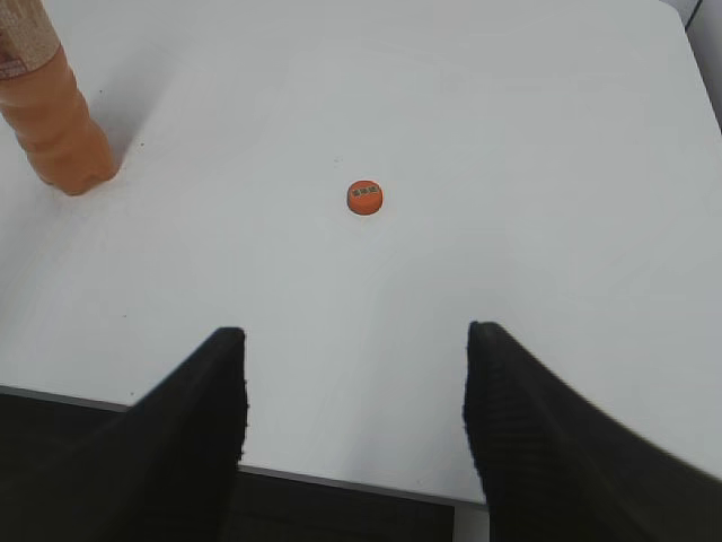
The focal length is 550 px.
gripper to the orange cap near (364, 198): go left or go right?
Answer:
right
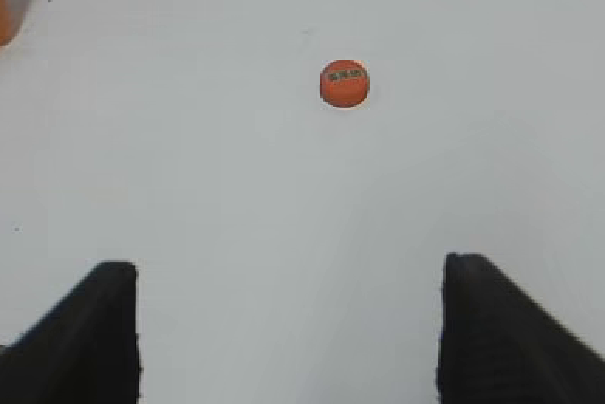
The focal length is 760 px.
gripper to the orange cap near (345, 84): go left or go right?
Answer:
right
